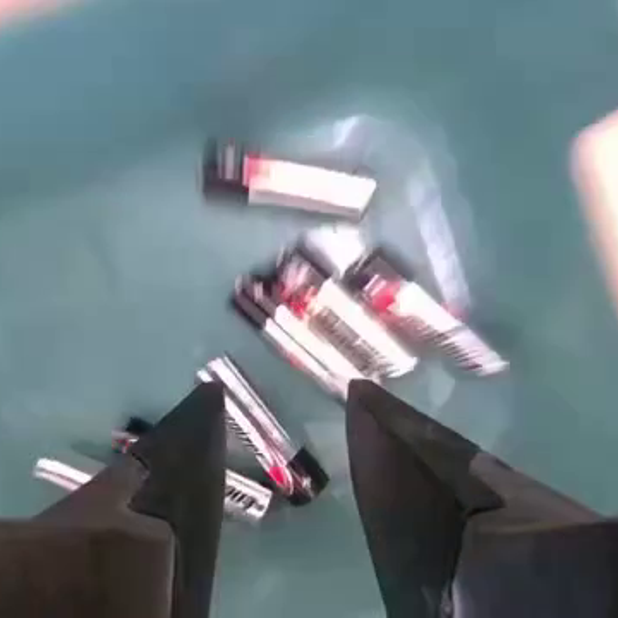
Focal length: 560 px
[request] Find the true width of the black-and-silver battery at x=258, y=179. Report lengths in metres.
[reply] 0.013
